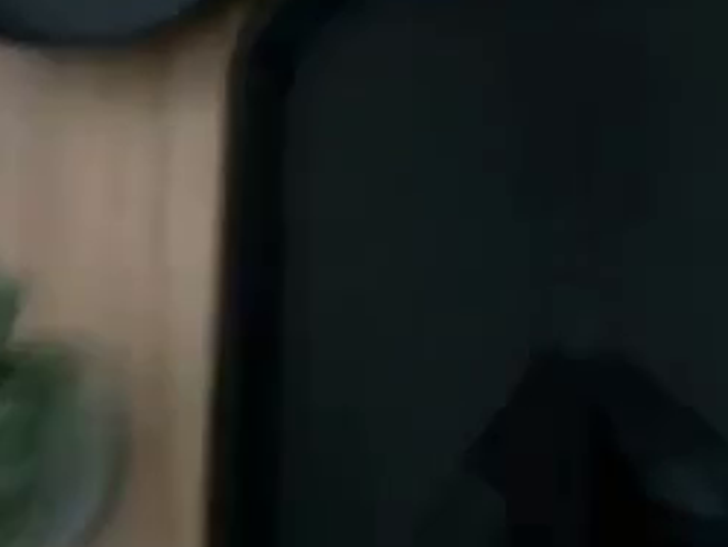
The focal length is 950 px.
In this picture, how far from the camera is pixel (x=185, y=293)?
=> 0.435 m
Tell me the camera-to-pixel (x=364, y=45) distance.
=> 0.427 m
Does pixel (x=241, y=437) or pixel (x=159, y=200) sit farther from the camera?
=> Pixel (x=159, y=200)
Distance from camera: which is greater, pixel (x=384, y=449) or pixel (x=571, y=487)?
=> Pixel (x=384, y=449)
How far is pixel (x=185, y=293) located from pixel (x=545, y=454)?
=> 0.370 m
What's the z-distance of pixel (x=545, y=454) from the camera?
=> 0.076 m
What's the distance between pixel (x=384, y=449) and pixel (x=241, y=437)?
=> 0.057 m
